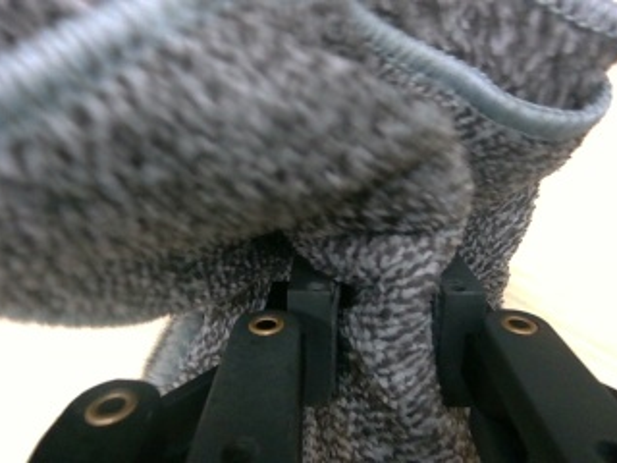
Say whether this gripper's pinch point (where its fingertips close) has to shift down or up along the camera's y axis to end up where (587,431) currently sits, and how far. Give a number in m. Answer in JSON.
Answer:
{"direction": "down", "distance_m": 0.017}

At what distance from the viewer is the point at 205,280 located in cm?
8.8

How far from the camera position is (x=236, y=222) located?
0.069m

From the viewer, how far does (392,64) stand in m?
0.064

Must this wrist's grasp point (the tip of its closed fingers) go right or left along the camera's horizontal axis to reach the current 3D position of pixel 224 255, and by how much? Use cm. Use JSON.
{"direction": "left", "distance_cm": 3.3}

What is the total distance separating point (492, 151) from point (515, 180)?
0.012 meters

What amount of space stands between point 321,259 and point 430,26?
1.72 inches

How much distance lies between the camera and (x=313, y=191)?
6.6 cm

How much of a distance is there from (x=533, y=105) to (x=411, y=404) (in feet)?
0.181

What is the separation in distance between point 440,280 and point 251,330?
0.117 feet

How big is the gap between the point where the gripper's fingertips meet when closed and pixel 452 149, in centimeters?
4.8

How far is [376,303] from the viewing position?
0.244 feet

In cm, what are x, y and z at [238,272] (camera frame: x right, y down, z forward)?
(-1.5, 0.9, 9.1)

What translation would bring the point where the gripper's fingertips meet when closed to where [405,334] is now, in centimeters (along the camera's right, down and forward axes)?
(0.2, 1.2, -3.9)

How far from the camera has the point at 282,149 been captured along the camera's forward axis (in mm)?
60

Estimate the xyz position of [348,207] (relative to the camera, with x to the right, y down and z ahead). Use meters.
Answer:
(0.007, -0.004, 0.070)

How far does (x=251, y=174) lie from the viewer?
6.2 cm

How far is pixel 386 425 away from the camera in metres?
0.076

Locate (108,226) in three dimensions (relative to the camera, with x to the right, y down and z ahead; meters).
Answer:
(-0.029, -0.001, 0.063)

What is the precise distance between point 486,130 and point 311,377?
0.053 metres

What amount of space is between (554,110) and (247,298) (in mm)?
71

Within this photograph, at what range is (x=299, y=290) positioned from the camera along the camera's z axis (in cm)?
7.6
